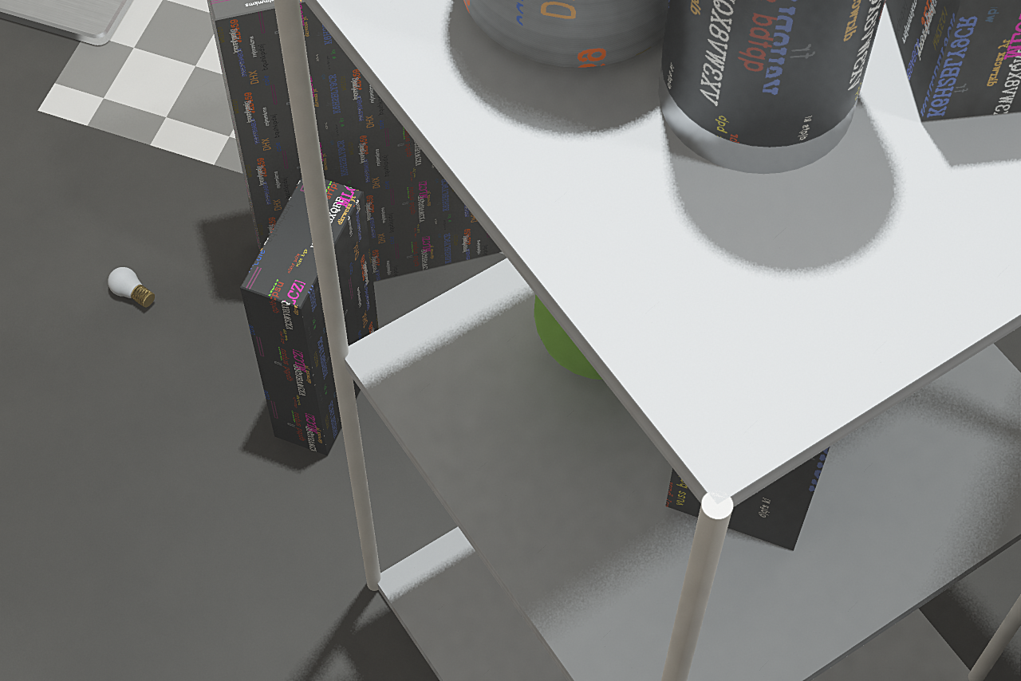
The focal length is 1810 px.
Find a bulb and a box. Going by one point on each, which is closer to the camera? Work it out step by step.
Bulb: pixel (129, 286), depth ≈ 124.6 cm
Box: pixel (300, 316), depth ≈ 104.6 cm
Depths: 104.6 < 124.6
Answer: box
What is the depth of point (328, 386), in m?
1.145
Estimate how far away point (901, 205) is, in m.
0.597
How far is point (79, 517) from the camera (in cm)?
117.6
